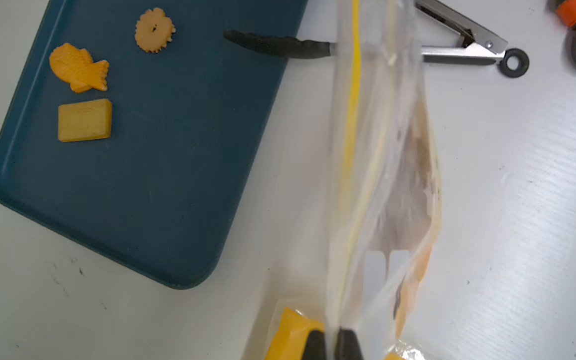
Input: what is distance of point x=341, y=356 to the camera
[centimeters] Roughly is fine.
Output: 8 centimeters.
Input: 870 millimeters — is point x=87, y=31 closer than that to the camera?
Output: Yes
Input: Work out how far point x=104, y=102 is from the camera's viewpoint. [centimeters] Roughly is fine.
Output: The camera is 35 centimeters from point x=104, y=102.
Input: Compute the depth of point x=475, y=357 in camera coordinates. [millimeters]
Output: 254 millimeters.
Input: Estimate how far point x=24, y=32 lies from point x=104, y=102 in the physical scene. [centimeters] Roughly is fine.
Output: That's roughly 15 centimeters.
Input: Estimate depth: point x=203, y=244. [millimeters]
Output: Somewhere near 323 millimeters.
